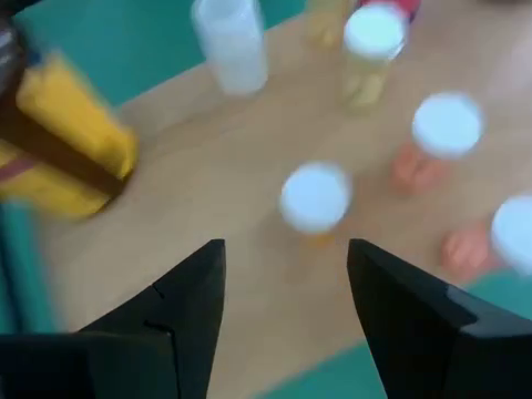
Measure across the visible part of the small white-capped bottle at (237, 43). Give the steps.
Real size: about 3.4 cm
Edges: (202, 51), (263, 39)
Apparent size = sqrt((263 - 202)^2 + (51 - 39)^2) = 62 px
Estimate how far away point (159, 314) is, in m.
0.063
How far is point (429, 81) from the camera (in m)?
0.216
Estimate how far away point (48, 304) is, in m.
0.205
